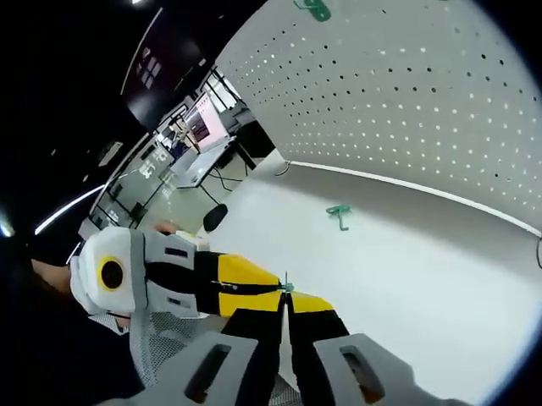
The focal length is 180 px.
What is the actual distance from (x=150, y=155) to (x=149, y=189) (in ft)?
3.605

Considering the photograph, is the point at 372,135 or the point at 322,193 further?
the point at 322,193

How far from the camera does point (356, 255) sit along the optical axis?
0.810ft

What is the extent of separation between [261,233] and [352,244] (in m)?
0.203

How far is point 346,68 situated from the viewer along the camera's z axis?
0.178 metres

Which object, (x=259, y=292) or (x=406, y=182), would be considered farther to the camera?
(x=406, y=182)

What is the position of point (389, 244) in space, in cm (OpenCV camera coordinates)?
(15.9, 5.4, 22.7)

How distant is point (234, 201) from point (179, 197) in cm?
403.6

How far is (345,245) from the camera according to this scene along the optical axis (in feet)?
0.877

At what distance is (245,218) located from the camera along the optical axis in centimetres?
46.0

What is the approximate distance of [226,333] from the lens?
56 mm

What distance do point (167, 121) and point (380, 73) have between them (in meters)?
6.150

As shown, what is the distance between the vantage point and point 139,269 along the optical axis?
0.115 meters

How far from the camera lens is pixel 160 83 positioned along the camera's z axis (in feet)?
1.495

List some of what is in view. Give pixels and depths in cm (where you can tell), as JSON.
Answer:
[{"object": "mounted hook", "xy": [315, 8]}, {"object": "loose green hook", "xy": [340, 213], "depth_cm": 30.7}, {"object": "pegboard", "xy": [407, 93], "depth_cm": 14.6}, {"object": "white table", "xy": [423, 270], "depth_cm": 17.2}]

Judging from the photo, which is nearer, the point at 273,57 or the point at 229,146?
the point at 273,57

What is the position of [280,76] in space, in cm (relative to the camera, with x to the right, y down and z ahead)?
(-0.2, -24.0, 26.4)

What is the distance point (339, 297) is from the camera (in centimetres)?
21.8
